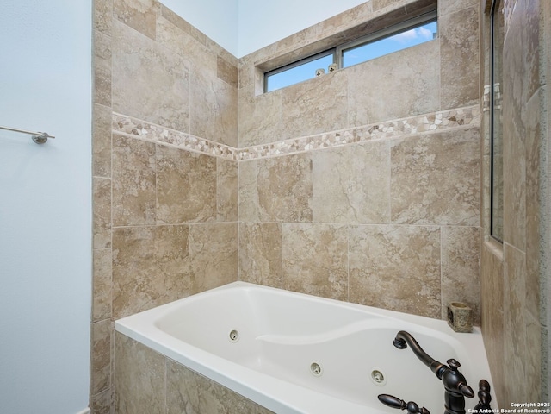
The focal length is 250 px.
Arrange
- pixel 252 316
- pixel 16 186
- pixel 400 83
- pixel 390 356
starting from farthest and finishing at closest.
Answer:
1. pixel 252 316
2. pixel 400 83
3. pixel 390 356
4. pixel 16 186

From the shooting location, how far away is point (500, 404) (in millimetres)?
713

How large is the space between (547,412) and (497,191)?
78cm

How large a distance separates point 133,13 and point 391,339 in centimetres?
223

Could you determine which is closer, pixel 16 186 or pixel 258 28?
pixel 16 186

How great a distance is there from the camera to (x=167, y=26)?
1.57m

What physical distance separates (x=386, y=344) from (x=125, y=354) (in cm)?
130

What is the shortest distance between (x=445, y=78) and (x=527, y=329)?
4.32 feet

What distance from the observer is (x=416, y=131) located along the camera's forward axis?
4.55 ft

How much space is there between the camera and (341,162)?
161 centimetres

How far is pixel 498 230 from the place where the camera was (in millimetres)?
925

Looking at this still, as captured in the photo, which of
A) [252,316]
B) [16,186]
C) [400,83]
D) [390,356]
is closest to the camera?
[16,186]

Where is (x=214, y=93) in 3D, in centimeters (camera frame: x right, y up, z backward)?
(-46, 86, -190)

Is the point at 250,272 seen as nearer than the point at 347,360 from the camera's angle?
No

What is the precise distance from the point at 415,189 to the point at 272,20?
1.66 meters

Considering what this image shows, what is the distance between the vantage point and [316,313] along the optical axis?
1549mm

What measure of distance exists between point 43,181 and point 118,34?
865 millimetres

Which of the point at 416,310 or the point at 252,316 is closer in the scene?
the point at 416,310

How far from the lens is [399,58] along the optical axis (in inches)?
56.8

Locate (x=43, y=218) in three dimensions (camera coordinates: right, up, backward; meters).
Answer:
(-1.00, -0.05, -1.08)

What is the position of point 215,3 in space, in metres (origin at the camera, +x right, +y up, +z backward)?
(-0.46, 1.56, -1.92)

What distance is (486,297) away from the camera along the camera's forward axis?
1.02 meters

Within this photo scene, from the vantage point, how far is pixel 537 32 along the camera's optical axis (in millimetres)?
427
